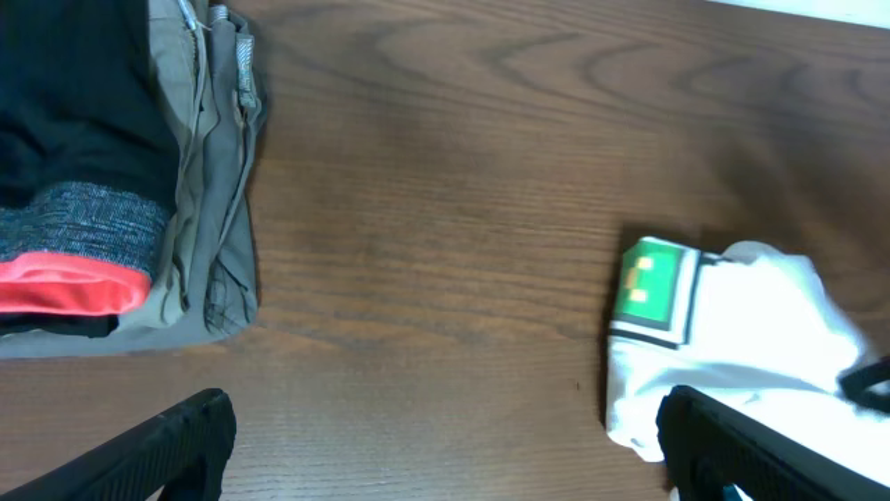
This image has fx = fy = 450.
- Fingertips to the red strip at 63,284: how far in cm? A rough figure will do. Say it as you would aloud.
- twenty-four centimetres
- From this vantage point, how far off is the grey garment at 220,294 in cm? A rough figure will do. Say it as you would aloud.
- twenty-nine centimetres
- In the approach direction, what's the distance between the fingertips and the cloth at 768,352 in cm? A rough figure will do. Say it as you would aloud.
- twenty centimetres
